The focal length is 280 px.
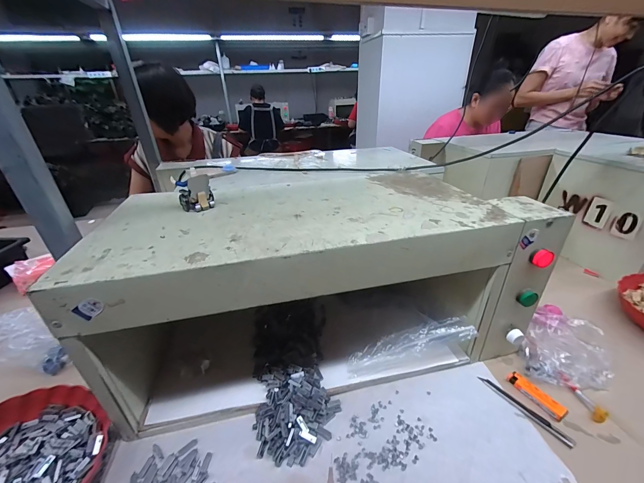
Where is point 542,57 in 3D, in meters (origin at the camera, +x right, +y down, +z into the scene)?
(1.119, -0.934, 1.437)

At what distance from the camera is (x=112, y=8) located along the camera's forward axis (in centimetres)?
59.2

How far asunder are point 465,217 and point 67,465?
2.049 feet

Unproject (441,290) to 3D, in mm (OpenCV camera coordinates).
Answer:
(222, 91, 526)

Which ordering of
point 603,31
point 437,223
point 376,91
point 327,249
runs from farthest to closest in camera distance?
point 376,91, point 603,31, point 437,223, point 327,249

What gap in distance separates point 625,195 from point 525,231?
20.14 inches

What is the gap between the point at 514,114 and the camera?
168.3 centimetres

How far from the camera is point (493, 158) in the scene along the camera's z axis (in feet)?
2.557

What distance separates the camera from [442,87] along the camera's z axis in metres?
1.889

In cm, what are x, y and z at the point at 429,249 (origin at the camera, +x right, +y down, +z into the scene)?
(14.0, 1.1, 36.9)

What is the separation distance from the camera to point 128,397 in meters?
0.402

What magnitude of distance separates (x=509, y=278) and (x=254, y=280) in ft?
1.252

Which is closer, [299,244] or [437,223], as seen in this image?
[299,244]

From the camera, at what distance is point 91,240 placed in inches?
14.60

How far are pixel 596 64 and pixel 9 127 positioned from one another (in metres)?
2.258

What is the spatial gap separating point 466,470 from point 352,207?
389mm

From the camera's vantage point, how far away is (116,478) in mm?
374

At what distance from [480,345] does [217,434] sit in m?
0.452

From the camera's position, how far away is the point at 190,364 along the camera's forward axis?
489 millimetres

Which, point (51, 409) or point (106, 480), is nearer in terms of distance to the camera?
point (106, 480)

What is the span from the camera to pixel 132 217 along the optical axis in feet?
1.404

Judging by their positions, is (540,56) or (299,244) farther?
(540,56)

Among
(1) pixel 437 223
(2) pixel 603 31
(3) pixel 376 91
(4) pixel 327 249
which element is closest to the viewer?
(4) pixel 327 249
